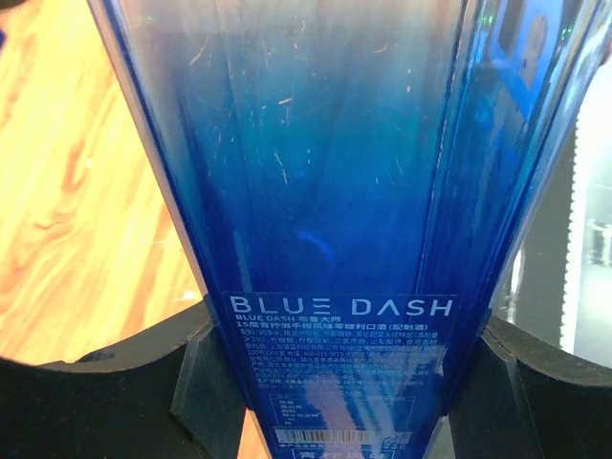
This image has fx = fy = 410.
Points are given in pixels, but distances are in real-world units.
direct distance the spot at <489, 285>–the spot at <358, 237> - 0.03 m
direct distance the spot at <168, 276>–the spot at <257, 361> - 0.31 m
direct distance the spot at <38, 108>–the spot at <470, 170> - 0.47 m
farther object (the spot at <38, 108> | the spot at <348, 94>) - the spot at <38, 108>
depth to the spot at <257, 361> - 0.10 m
range to the spot at <358, 237> - 0.07 m
closer to camera (the spot at <168, 276> vs the spot at <470, 170>) - the spot at <470, 170>
camera depth of the spot at <489, 285> - 0.08 m
